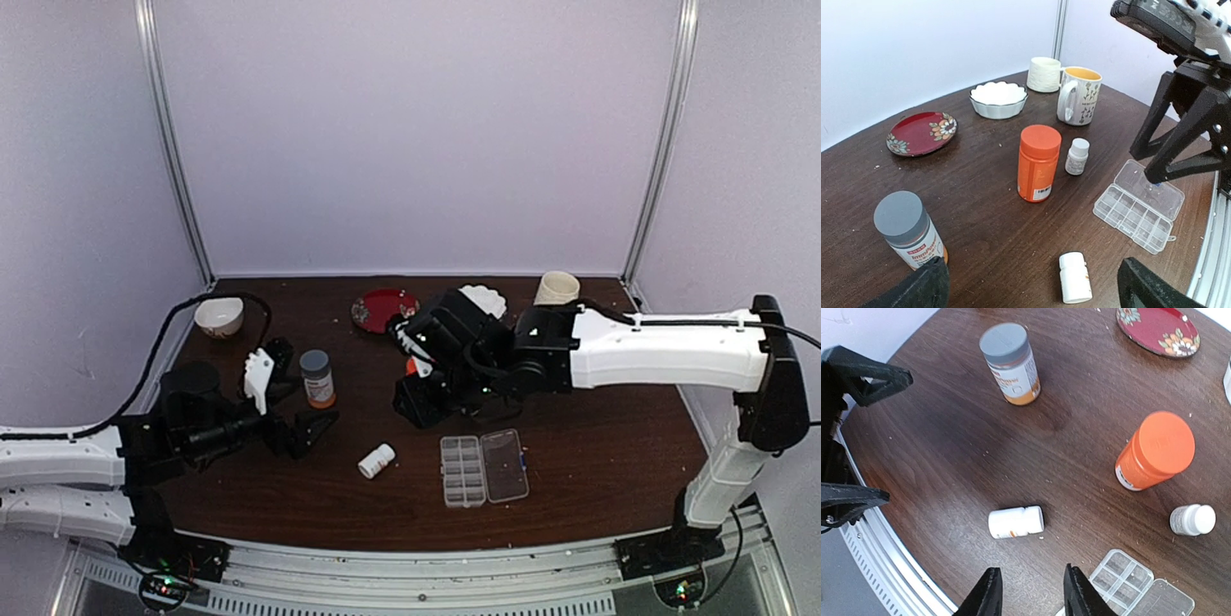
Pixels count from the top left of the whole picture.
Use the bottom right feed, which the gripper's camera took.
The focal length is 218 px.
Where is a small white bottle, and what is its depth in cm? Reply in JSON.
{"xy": [1016, 522], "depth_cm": 23.0}
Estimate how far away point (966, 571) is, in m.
0.25
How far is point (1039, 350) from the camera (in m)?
0.32
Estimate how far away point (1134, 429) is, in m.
0.26
